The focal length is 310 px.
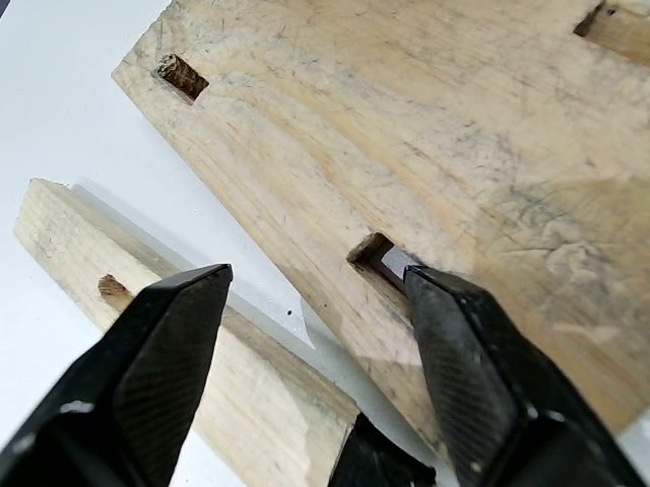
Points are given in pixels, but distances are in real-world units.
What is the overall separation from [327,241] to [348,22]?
0.276ft

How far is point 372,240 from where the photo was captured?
0.100m

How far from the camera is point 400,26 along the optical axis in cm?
10.9

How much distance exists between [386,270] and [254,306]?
54 millimetres

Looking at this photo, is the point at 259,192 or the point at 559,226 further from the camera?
the point at 259,192

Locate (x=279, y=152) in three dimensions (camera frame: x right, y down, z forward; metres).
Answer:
(-0.017, -0.040, 0.114)

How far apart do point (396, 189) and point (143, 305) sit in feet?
0.254

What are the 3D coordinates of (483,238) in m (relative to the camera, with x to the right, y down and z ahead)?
(0.045, -0.006, 0.087)

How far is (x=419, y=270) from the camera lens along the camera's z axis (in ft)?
0.288

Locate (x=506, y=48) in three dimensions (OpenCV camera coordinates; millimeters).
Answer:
(57, -67, 97)

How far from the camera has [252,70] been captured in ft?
0.411

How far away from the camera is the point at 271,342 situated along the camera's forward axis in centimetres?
11.4

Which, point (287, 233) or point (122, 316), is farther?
point (287, 233)

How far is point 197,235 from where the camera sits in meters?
0.136

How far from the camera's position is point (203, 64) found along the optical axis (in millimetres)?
134

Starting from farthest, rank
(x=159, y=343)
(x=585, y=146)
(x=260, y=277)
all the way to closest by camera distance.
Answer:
(x=260, y=277)
(x=585, y=146)
(x=159, y=343)

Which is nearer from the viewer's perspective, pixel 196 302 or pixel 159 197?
pixel 196 302

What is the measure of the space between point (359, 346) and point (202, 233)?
8.5 cm

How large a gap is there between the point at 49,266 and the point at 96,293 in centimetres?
3.7

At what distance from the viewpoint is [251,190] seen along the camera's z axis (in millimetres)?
115

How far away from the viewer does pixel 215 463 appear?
0.111 meters

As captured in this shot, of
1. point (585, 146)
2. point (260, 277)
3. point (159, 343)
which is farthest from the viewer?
point (260, 277)
